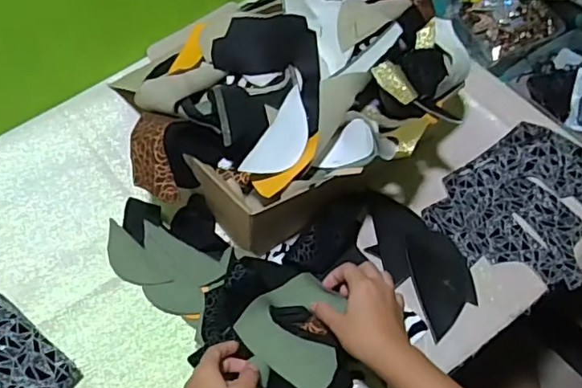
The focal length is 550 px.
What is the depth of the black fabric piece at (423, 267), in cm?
67.0
